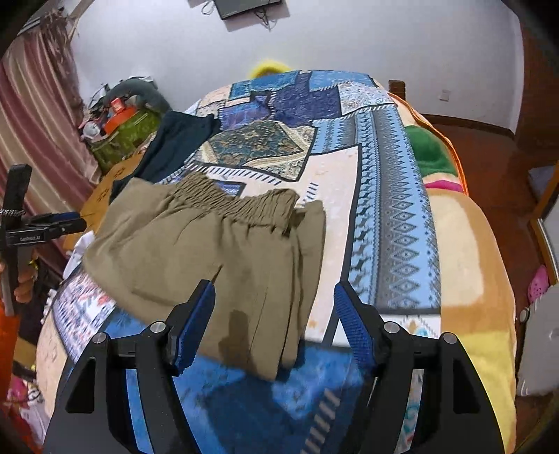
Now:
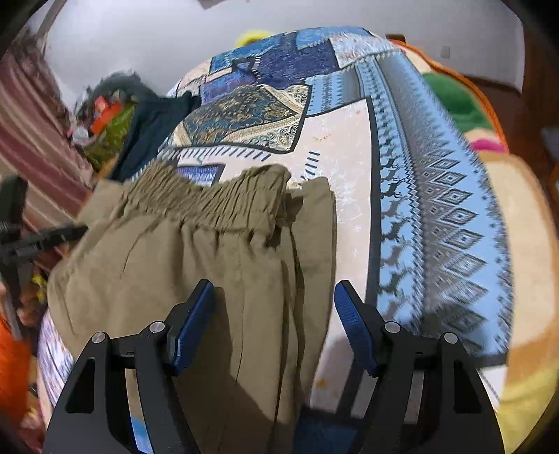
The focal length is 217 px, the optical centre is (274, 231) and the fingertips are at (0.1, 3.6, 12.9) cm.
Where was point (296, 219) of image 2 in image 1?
[299, 225]
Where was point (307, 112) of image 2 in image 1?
[311, 151]
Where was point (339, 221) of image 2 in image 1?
[327, 228]
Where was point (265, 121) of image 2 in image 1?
[278, 154]
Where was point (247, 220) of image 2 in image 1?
[271, 220]
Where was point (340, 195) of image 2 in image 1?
[330, 214]
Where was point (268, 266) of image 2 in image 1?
[284, 247]
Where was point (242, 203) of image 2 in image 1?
[268, 210]
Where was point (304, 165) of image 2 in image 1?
[305, 192]
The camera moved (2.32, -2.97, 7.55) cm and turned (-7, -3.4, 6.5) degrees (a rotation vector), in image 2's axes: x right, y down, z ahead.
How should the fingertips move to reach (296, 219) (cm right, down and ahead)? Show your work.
In image 1: (299, 225)
Lens distortion: small
Without the rotation = (299, 225) rotated by (7, 3.4, -6.5) degrees = (310, 195)
Disparity in y = 195 - 219 = -24 px
Pixels from centre = 195 - 231 = -36 px
Depth = (focal length · move down - pixels from centre · move ahead) / disparity = (217 · (-2.97) - (-36) · 7.55) / (-24) = (-644.49 - (-271.8)) / (-24) = -372.69 / (-24) = 15.5 cm
Right of the camera = (x - centre x) · depth / focal length = (296 - 274) · 15.5 / 217 = 1.6 cm
Down from the camera = (y - centre y) · depth / focal length = (219 - 231) · 15.5 / 217 = -0.9 cm
Offset = (right, down, depth) - fingertips = (1.6, -0.9, 15.5) - (0.1, 3.6, 12.9) = (1.5, -4.5, 2.6) cm
Is that point where the fingertips would close? no
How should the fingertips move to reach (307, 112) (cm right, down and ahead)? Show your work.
In image 1: (311, 151)
Lens distortion: too large to triangulate
Depth ≈ 27.2 cm
Right of the camera ≈ 4.7 cm
Down from the camera ≈ -16.9 cm
Offset = (right, down, depth) - fingertips = (4.7, -16.9, 27.2) - (0.1, 3.6, 12.9) = (4.6, -20.5, 14.3) cm
Is that point where the fingertips would close? no
